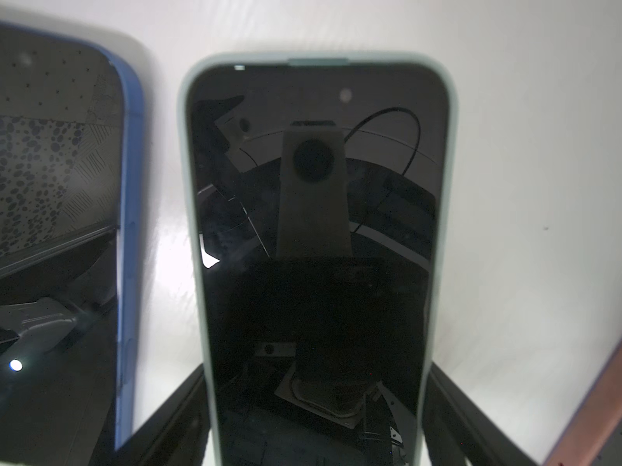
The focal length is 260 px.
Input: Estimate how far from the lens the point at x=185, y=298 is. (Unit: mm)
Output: About 98mm from the camera.
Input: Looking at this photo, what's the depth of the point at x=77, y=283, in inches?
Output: Approximately 3in.
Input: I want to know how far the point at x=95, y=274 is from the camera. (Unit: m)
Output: About 0.09m.
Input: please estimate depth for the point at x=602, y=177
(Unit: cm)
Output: The depth is 9cm.
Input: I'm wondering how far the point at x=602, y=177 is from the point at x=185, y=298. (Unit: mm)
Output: That's roughly 153mm.
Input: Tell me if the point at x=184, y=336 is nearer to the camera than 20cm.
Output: yes
